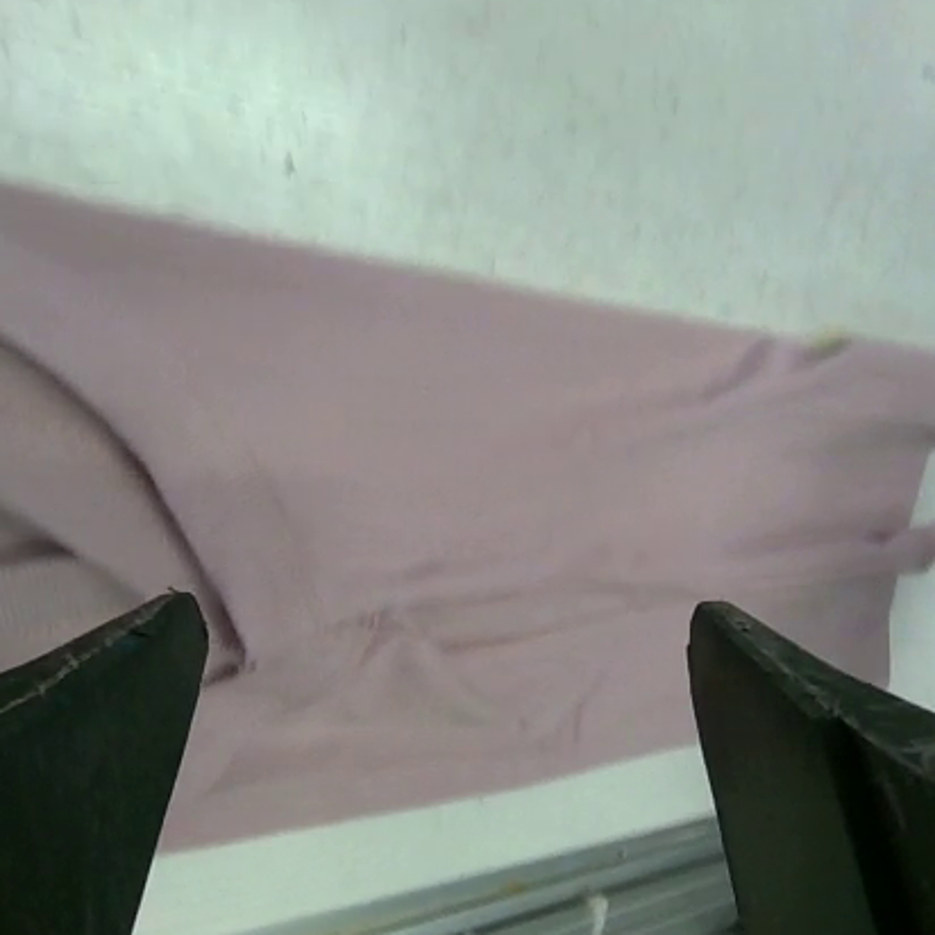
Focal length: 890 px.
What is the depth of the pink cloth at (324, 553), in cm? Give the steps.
Actual size ≈ 18.2 cm
Edge pixels: (275, 829), (377, 266)
Apparent size = √((377 − 275)² + (829 − 266)²) = 572 px
Distance from the camera = focal length × actual size ÷ apparent size = 890 × 18.2 ÷ 572 = 28.3 cm
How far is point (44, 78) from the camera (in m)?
0.190
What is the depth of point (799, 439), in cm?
37.1
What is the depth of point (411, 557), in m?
0.286
